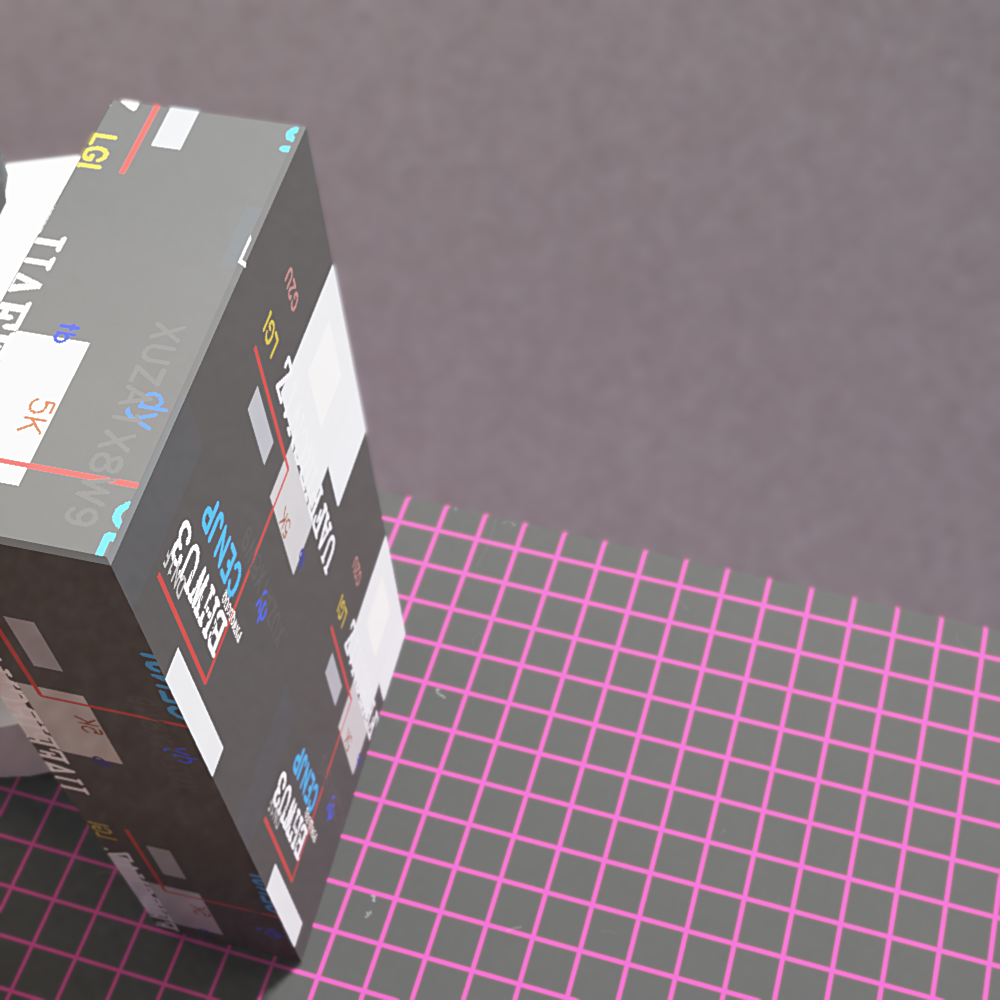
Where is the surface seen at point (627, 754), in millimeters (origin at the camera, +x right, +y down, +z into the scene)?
(32, 63, 387)

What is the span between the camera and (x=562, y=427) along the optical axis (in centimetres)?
92.6

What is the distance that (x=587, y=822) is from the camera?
377 millimetres

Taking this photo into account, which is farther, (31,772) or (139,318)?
(31,772)

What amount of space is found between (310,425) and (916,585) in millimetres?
723

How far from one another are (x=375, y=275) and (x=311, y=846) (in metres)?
0.55

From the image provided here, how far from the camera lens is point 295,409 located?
28.3 cm

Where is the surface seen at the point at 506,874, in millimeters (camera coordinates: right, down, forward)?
(2, 89, 371)

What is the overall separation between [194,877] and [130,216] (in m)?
0.15

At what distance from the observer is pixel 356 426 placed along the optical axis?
0.33 meters

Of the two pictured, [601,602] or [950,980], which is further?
[601,602]

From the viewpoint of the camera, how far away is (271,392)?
0.27 meters

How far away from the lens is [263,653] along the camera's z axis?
290mm

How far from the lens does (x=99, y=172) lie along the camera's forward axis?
10.13 inches

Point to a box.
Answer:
(193,521)

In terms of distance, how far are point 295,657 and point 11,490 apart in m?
0.10

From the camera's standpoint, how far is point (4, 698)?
267 millimetres

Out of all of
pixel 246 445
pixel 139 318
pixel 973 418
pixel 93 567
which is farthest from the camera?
pixel 973 418
